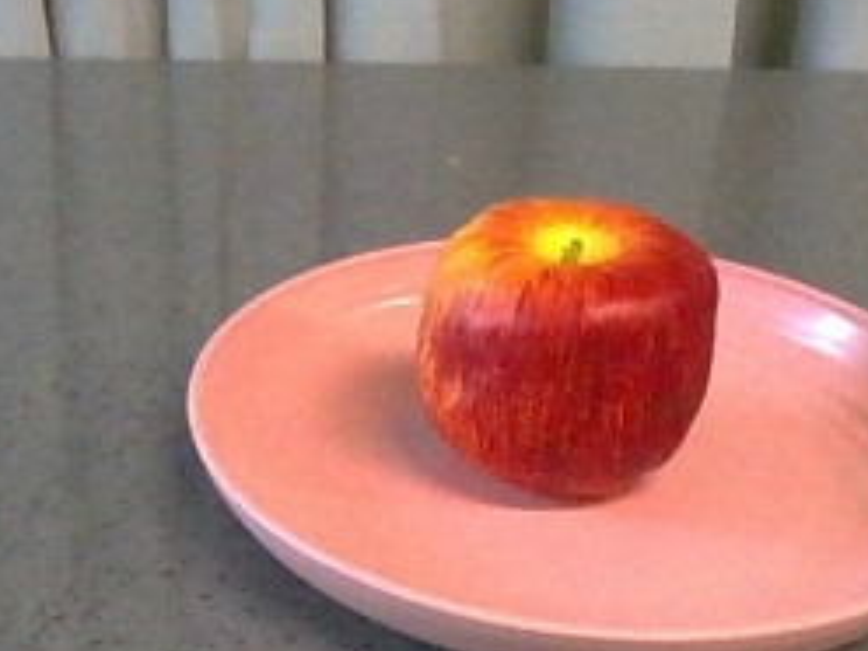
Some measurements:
Operator: What gripper opening do I need for the apple? Give it in inches. Round it.
Robot: 3 inches
Operator: So how far away from us is the plate in this picture? Give it in inches. Round it.
Robot: 13 inches
